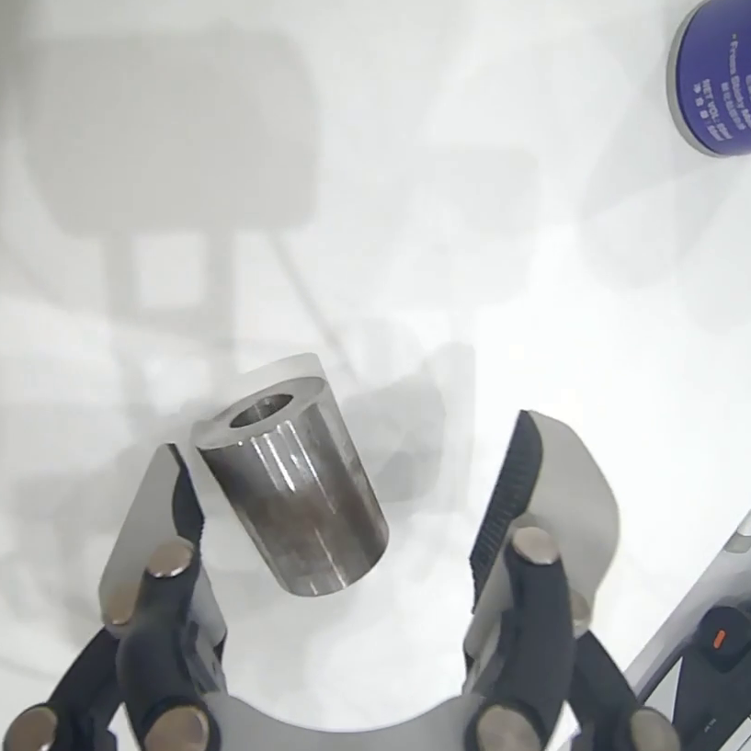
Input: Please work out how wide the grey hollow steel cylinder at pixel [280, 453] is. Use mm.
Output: 33
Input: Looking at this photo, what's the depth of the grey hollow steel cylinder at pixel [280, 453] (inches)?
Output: 4.0
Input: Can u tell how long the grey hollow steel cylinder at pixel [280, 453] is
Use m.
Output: 0.058
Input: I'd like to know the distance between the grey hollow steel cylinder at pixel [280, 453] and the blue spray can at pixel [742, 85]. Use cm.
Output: 14.3
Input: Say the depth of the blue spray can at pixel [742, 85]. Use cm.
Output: 9.8
